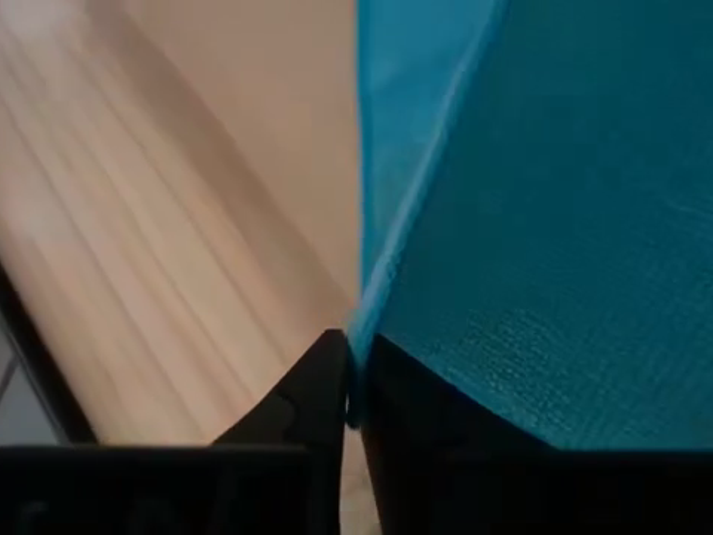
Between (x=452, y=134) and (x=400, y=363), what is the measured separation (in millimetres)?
89

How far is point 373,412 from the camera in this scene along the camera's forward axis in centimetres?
9.0

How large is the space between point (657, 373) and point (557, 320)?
0.028 metres

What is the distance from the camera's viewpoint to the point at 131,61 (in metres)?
0.231

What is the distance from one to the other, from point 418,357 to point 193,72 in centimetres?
15.6

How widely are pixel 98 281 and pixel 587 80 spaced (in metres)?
0.283

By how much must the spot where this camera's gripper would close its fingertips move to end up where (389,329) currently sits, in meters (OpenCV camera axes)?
(0.011, 0.002, 0.062)

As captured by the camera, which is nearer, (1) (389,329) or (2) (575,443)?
(2) (575,443)

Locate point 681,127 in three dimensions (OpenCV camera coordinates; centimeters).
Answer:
(7.8, -3.4, 12.3)

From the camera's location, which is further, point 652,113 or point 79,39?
point 79,39

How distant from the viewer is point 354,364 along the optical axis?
95 millimetres

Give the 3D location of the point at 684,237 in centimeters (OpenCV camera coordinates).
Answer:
(8.2, -0.8, 12.7)

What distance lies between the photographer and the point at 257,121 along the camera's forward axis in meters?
0.196

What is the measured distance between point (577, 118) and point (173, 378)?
9.38 inches

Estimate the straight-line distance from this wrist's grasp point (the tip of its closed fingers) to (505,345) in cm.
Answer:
6.4

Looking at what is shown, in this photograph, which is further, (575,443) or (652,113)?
(575,443)

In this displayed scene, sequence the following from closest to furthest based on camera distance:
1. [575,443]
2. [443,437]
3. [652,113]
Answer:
[443,437], [652,113], [575,443]

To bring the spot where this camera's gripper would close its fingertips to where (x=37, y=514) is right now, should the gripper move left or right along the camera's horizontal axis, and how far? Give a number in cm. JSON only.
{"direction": "left", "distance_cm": 2.4}

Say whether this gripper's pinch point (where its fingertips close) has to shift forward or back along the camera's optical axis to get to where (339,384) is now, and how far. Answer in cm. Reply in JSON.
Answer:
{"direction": "back", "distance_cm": 3.2}

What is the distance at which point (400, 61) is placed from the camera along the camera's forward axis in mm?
158

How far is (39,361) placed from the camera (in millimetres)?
357

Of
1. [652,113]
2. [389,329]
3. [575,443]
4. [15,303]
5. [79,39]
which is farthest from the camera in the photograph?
[15,303]

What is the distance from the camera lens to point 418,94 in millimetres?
157

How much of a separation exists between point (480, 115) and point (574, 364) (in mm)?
78

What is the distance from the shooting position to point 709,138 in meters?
0.121

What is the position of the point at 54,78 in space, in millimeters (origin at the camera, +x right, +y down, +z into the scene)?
(-180, -113, 272)

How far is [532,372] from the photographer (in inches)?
5.98
